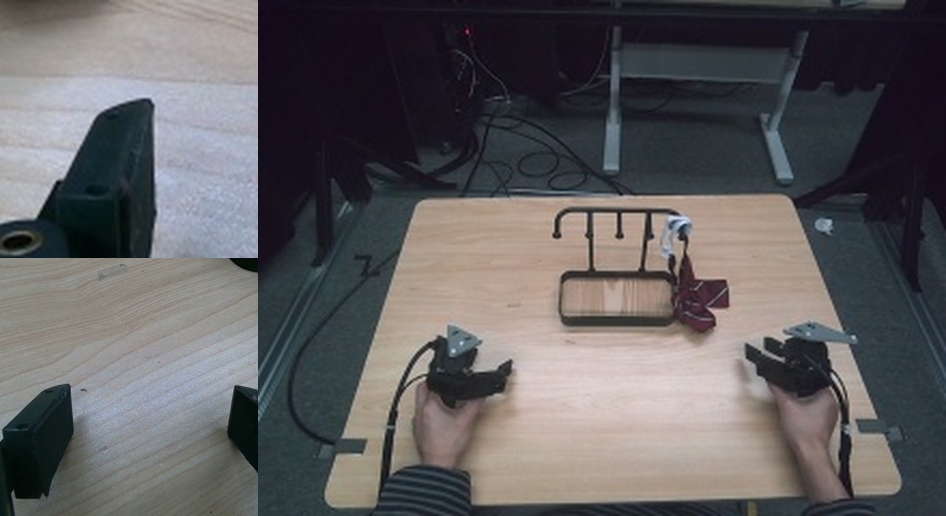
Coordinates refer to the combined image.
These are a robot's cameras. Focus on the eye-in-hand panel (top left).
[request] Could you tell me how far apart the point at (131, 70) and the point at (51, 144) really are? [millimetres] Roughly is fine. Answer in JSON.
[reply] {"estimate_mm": 27}
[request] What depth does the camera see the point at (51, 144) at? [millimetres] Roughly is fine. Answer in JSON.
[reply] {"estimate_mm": 140}
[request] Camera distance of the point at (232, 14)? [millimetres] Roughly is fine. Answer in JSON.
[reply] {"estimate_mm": 150}
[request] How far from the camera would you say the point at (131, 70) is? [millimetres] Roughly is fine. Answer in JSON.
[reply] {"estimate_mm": 147}
